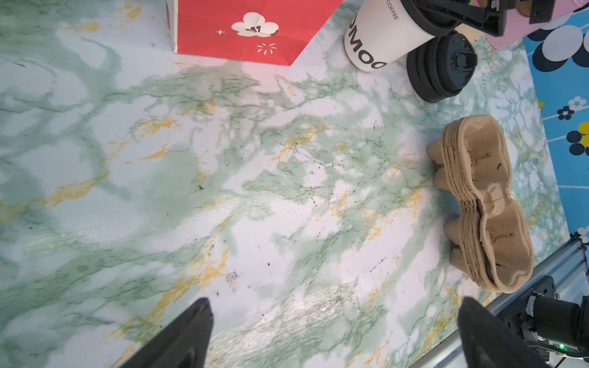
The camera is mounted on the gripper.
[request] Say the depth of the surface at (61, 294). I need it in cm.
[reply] 19.8 cm.
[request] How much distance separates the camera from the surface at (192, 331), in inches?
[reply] 3.7 in.
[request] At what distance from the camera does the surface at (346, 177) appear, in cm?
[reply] 29.1 cm.
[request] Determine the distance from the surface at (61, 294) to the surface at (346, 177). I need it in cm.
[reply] 24.4 cm.
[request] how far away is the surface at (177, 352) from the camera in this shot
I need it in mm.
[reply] 85 mm.
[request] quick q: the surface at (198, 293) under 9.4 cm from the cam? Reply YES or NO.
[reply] NO.
